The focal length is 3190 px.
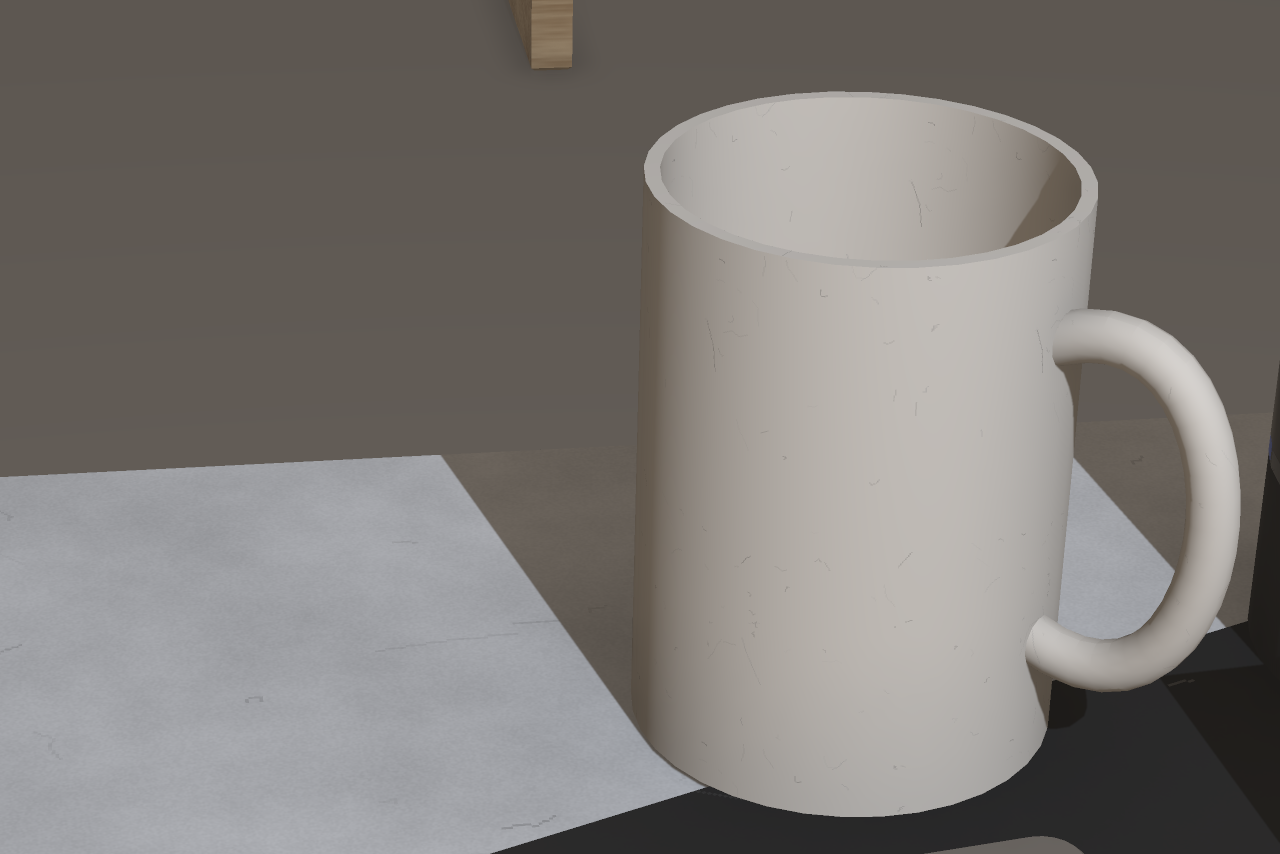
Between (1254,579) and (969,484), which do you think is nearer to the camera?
(969,484)

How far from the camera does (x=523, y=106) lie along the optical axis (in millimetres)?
3188

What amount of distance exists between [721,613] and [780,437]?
0.136 feet

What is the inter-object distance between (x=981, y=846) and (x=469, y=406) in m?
2.034

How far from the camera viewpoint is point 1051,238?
0.564 metres

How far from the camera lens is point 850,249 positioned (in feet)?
2.092

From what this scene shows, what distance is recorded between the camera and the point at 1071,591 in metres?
0.683

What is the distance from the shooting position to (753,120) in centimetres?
61.9

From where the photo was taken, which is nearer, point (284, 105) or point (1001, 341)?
point (1001, 341)

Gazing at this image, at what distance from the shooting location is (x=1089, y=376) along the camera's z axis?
2.671 metres

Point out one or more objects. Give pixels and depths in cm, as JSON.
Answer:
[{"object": "mug", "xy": [881, 451], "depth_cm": 56.8}]

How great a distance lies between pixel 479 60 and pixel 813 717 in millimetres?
2747

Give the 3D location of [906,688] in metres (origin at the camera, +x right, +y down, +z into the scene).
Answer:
(0.049, 0.048, 0.591)

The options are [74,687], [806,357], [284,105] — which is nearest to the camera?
[806,357]

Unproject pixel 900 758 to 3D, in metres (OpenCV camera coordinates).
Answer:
(0.049, 0.062, 0.598)

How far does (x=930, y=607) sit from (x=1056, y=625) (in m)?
0.034

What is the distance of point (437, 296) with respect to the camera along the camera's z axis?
109.60 inches

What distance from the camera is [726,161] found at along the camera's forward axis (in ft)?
2.029
